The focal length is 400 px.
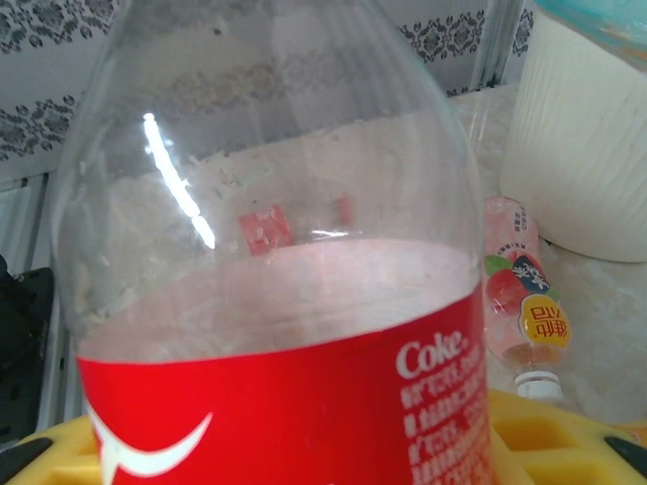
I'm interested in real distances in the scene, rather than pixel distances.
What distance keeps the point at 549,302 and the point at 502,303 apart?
0.112ft

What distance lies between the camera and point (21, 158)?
57.2 centimetres

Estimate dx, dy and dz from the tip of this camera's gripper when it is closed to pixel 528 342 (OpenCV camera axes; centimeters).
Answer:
(15.4, 3.7, 20.4)

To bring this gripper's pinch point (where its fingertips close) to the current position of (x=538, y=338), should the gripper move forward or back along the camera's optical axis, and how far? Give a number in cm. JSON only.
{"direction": "forward", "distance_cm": 20.2}

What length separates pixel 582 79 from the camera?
0.318 meters

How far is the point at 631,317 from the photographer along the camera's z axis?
373mm

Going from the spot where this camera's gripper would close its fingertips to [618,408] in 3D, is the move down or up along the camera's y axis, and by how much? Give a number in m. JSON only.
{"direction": "down", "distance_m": 0.096}

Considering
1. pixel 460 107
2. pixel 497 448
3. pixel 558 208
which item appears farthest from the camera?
pixel 460 107

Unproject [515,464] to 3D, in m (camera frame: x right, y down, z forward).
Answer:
(0.028, 0.032, 0.057)

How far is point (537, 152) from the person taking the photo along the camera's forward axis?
39.8 cm

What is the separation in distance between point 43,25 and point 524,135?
57.3 centimetres

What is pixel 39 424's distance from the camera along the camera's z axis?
34.4cm

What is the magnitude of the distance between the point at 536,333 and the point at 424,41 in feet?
1.812

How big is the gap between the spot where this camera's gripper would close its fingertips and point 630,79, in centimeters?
33.3

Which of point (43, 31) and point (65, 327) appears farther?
point (43, 31)

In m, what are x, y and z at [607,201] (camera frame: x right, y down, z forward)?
(0.255, -0.041, 0.355)

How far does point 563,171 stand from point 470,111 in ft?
0.994

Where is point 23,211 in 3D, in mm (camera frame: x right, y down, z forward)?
(-411, -48, 539)

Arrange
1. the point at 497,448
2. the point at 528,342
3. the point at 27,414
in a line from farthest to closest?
the point at 27,414
the point at 528,342
the point at 497,448

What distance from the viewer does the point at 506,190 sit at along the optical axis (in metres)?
0.483

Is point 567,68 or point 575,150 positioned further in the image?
point 575,150

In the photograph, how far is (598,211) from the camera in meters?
0.367

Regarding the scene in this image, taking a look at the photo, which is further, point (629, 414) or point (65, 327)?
point (65, 327)

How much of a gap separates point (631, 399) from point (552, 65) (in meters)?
0.291

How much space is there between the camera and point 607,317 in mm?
375

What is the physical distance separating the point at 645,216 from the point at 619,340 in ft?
0.372

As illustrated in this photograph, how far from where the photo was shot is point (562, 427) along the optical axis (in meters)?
0.066
